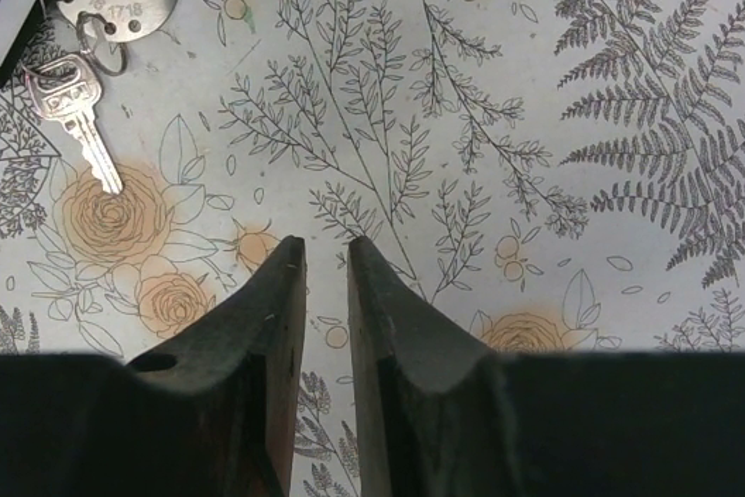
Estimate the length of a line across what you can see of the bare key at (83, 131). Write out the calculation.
Real span ≈ 5.1 cm
Edges: (53, 60), (109, 193)
Span in pixels = sqrt((109 - 53)^2 + (193 - 60)^2) = 144 px
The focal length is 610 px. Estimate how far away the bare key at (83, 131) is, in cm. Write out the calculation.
Distance from the camera = focal length * real span / span in pixels = 610 * 5.1 / 144 = 21.6 cm
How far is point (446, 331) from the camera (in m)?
0.088
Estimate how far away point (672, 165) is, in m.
0.248
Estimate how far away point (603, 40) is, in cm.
23.8
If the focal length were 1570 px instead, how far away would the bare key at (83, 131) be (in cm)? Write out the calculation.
Distance from the camera = focal length * real span / span in pixels = 1570 * 5.1 / 144 = 55.6 cm
